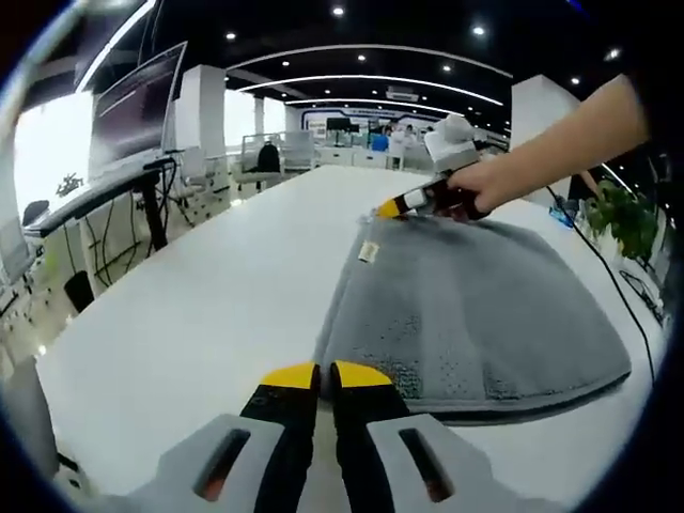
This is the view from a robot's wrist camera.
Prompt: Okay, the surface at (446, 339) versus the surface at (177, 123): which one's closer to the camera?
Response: The surface at (446, 339)

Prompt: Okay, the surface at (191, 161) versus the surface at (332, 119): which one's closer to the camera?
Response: The surface at (191, 161)

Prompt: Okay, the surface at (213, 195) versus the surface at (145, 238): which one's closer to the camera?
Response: The surface at (145, 238)

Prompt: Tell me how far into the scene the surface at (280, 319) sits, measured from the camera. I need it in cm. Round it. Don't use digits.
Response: Sixteen centimetres

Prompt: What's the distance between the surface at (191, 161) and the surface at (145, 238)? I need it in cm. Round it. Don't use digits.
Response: One hundred twenty centimetres

